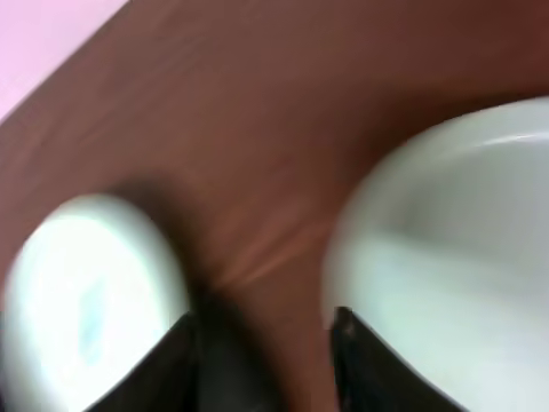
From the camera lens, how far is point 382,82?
246 millimetres

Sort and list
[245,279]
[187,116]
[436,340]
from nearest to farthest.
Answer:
[436,340]
[245,279]
[187,116]

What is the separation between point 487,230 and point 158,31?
1.073ft

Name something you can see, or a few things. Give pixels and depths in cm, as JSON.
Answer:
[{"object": "smeared plate", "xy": [90, 303], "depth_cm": 29.4}]

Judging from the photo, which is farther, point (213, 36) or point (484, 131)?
point (213, 36)

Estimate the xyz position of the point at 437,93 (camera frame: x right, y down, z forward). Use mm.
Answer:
(99, -69, 230)

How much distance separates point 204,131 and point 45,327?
216 mm

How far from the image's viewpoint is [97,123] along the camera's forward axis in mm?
356

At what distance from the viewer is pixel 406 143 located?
0.230m

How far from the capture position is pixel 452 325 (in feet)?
0.647

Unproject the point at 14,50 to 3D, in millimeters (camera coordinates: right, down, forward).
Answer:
(-277, -165, 378)

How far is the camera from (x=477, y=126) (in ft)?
0.693

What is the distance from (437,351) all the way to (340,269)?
0.218 feet

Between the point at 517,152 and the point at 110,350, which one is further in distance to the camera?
the point at 110,350

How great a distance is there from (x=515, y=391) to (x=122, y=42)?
1.371ft

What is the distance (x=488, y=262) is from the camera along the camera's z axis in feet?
0.649

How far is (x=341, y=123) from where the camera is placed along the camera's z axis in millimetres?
251

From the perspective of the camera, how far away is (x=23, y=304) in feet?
1.059
